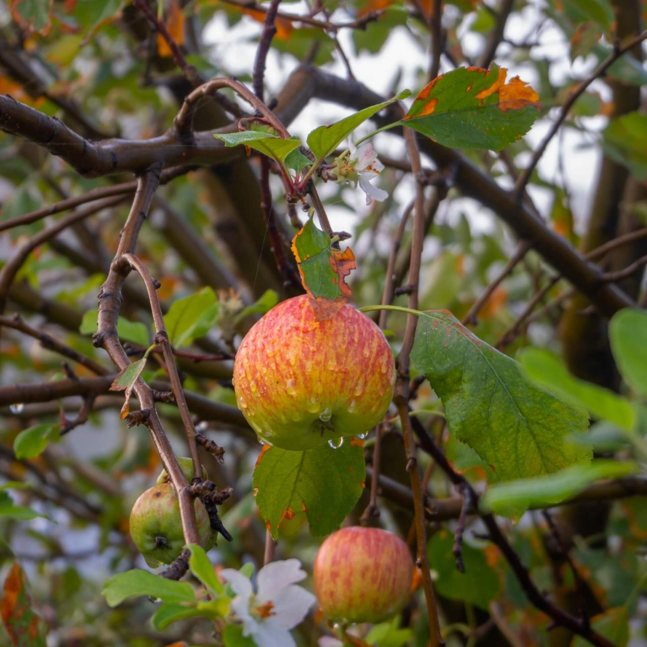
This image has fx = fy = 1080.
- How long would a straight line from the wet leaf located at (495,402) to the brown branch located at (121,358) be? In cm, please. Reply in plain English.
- Measured in 3D, the distance from the wet leaf located at (495,402) to the brown branch located at (121,358) is 16.1 cm.
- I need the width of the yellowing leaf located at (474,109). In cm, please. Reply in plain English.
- For the yellowing leaf located at (474,109), the width is 3.5 cm.
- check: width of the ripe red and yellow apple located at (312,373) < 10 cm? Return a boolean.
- True
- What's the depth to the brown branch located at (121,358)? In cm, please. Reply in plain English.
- In camera coordinates, the brown branch located at (121,358) has a depth of 44.3 cm.
